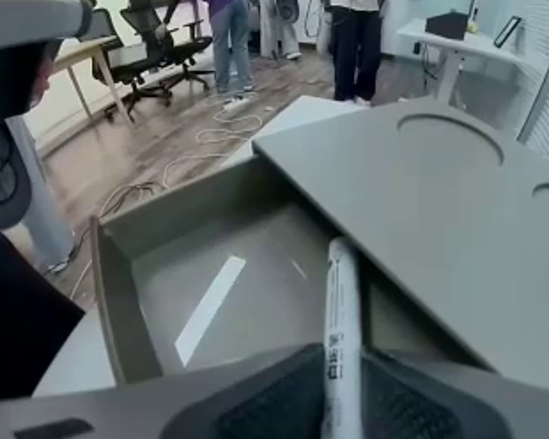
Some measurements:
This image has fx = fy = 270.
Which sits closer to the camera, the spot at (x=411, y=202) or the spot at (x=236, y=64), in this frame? the spot at (x=411, y=202)
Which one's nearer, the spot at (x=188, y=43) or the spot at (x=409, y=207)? the spot at (x=409, y=207)
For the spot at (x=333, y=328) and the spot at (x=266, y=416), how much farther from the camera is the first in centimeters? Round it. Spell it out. three centimetres
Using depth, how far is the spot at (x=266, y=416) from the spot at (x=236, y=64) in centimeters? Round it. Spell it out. two hundred fifty-six centimetres
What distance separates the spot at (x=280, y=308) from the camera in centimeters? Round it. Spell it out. thirteen centimetres
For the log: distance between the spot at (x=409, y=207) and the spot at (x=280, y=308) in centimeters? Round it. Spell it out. eight centimetres
